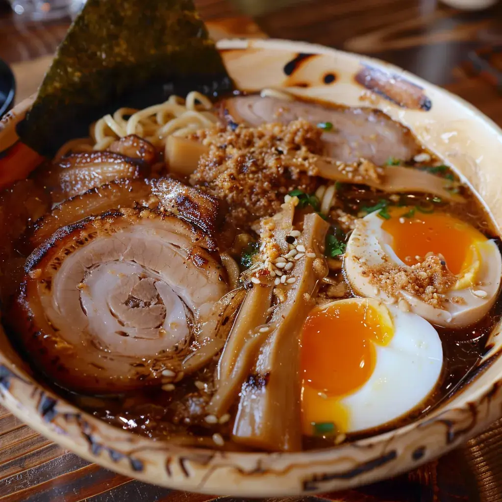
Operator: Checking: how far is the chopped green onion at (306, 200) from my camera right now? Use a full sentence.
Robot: The distance from the camera to the chopped green onion at (306, 200) is 26.9 cm.
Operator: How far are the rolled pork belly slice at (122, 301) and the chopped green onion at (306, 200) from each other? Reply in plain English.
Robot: Straight-line distance, the rolled pork belly slice at (122, 301) to the chopped green onion at (306, 200): 8.8 cm.
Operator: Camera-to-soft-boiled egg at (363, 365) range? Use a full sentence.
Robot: The distance from the camera to the soft-boiled egg at (363, 365) is 21.6 cm.
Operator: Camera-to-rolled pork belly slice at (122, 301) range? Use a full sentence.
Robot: The camera sees the rolled pork belly slice at (122, 301) at a depth of 22.3 cm.
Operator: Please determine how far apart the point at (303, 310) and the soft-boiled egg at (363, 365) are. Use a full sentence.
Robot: The direct distance between the point at (303, 310) and the soft-boiled egg at (363, 365) works out to 2.8 cm.
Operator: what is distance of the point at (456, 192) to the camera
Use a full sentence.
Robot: In this image, the depth of the point at (456, 192) is roughly 28.2 cm.
